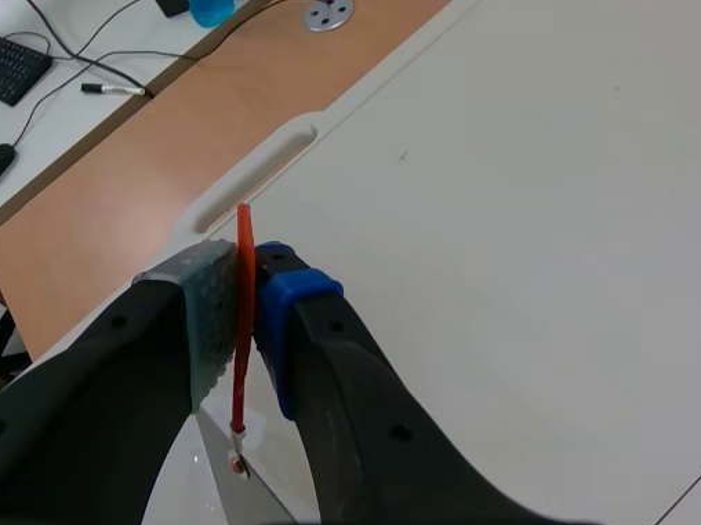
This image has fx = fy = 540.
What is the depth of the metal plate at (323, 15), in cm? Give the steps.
True size ≈ 7.5 cm
Edge pixels: (305, 23), (354, 4)
Size in the image = √((354 - 305)² + (23 - 4)²) = 53 px
Depth = focal length × true size / size in the image = 540 × 7.5 / 53 = 76.4 cm
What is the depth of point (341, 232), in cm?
31.1
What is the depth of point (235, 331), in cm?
12.6
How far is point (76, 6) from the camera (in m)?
1.056
